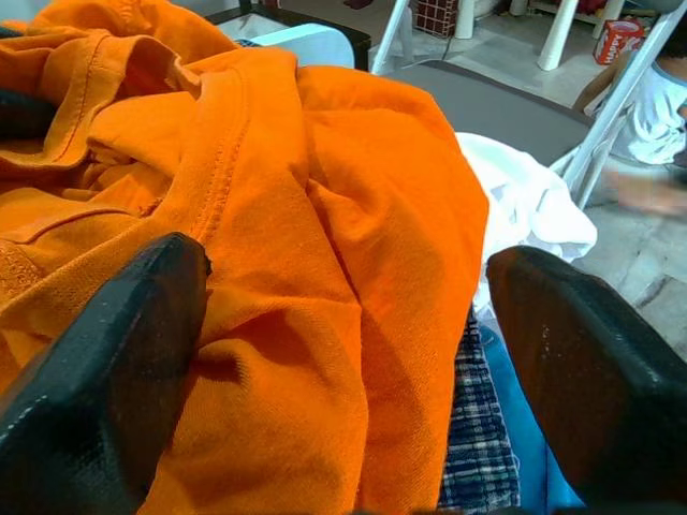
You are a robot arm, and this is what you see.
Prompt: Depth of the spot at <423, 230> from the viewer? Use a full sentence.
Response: From the lens, the spot at <423, 230> is about 105 millimetres away.

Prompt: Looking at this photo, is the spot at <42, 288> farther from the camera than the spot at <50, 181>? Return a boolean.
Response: false

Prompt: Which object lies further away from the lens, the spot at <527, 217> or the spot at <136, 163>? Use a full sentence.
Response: Out of the spot at <527, 217> and the spot at <136, 163>, the one further from the camera is the spot at <527, 217>.

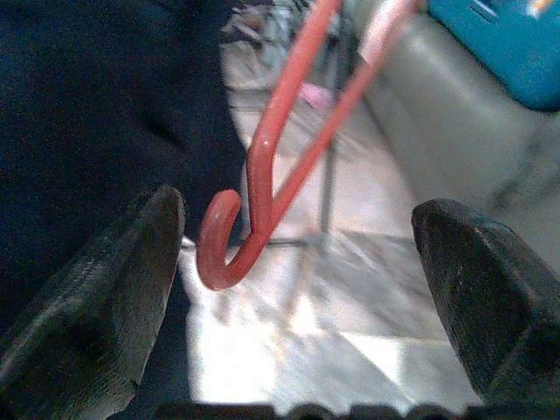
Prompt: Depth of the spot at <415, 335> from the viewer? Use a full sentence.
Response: From the lens, the spot at <415, 335> is about 819 millimetres away.

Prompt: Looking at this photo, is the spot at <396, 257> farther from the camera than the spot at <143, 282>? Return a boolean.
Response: true

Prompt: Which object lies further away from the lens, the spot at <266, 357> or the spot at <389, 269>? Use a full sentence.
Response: Out of the spot at <266, 357> and the spot at <389, 269>, the one further from the camera is the spot at <389, 269>.

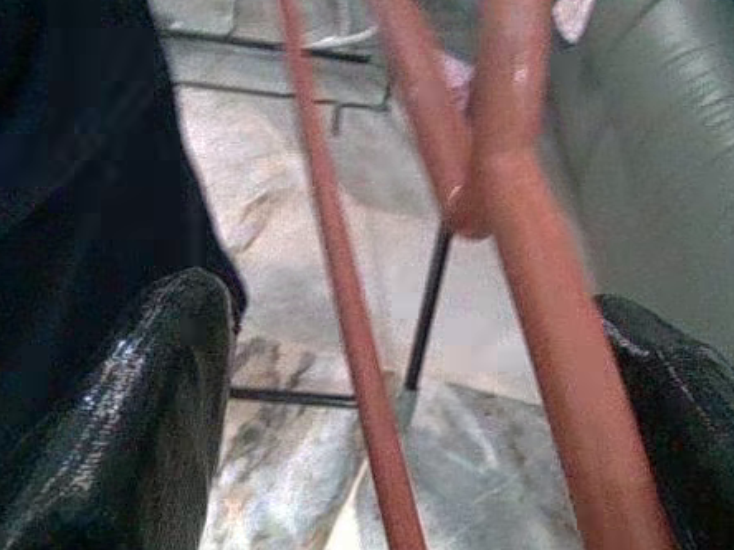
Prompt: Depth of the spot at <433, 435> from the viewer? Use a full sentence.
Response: From the lens, the spot at <433, 435> is about 895 millimetres away.

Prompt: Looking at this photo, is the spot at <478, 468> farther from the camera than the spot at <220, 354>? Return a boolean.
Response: true

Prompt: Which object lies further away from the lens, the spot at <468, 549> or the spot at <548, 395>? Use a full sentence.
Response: Out of the spot at <468, 549> and the spot at <548, 395>, the one further from the camera is the spot at <468, 549>.

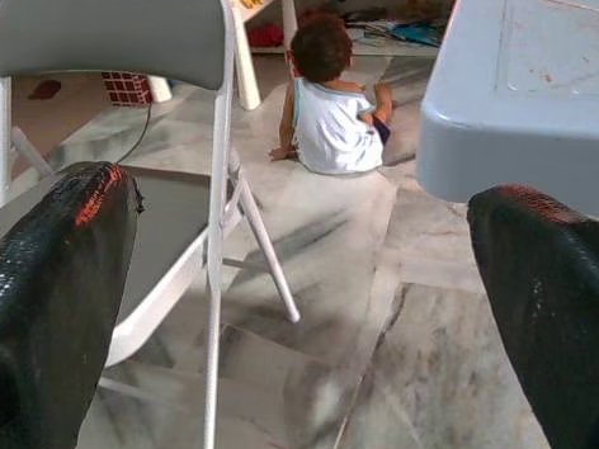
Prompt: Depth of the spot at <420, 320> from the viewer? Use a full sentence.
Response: From the lens, the spot at <420, 320> is about 1093 millimetres away.

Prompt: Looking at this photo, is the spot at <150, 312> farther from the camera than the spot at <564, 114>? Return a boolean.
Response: true

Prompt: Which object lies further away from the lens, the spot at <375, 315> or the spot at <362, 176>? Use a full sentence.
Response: Out of the spot at <375, 315> and the spot at <362, 176>, the one further from the camera is the spot at <362, 176>.

